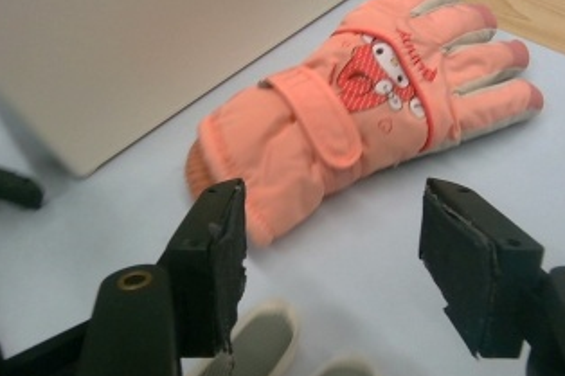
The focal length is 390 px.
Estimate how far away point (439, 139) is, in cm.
20.6
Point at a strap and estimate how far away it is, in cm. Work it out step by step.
Pixel: (324, 121)
Edges: (303, 126), (339, 103)
Apparent span = sqrt((339 - 303)^2 + (126 - 103)^2) = 43 px
Actual span: about 2.2 cm
Distance = focal length * actual span / apparent span = 390 * 2.2 / 43 = 20.0 cm
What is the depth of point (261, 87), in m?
0.210
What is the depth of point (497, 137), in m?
0.228
